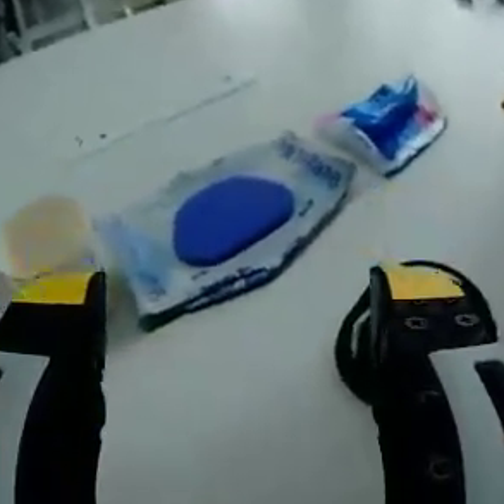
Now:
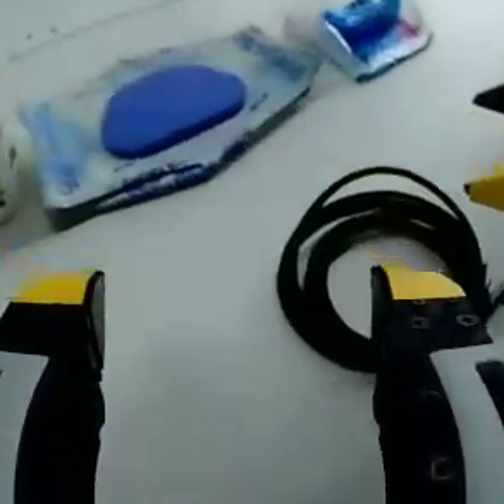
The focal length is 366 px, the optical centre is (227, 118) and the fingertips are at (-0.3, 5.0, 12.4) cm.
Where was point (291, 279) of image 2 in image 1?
[347, 352]
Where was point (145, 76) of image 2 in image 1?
[205, 189]
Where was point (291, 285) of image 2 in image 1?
[347, 357]
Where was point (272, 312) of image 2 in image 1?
[332, 382]
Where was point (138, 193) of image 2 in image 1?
[216, 297]
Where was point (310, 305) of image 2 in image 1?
[361, 370]
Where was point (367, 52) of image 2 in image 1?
[391, 148]
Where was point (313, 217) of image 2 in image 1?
[361, 304]
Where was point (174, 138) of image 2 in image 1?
[239, 246]
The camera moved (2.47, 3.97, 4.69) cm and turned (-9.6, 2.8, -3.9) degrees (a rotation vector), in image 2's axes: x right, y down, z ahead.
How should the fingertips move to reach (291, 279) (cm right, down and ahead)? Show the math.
In image 1: (347, 352)
Lens distortion: too large to triangulate
Depth by eye ≈ 16.2 cm
Right of the camera ≈ 3.1 cm
Down from the camera ≈ 7.8 cm
From the fingertips = (right, down, depth) - fingertips = (3.1, 7.8, 16.2) - (-0.3, 5.0, 12.4) = (3.4, 2.8, 3.8) cm
Between the fingers? no
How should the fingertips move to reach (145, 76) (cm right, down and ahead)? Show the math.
In image 1: (205, 189)
Lens distortion: small
With the camera's turn undone = (205, 189) rotated by (9.6, -2.8, 3.9) degrees = (185, 125)
Shift in y = 125 - 76 = 49 px
Pixels from centre = 125 - 118 = 7 px
Depth = (focal length × move down - pixels from centre × move ahead) / shift = (366 × 3.97 - 7 × 4.69) / 49 = (1453.02 - 32.83) / 49 = 1420.19 / 49 = 29.0 cm
Right of the camera ≈ -6.7 cm
Down from the camera ≈ -3.4 cm
From the fingertips = (right, down, depth) - fingertips = (-6.7, -3.4, 29.0) - (-0.3, 5.0, 12.4) = (-6.4, -8.4, 16.6) cm
Between the fingers? no
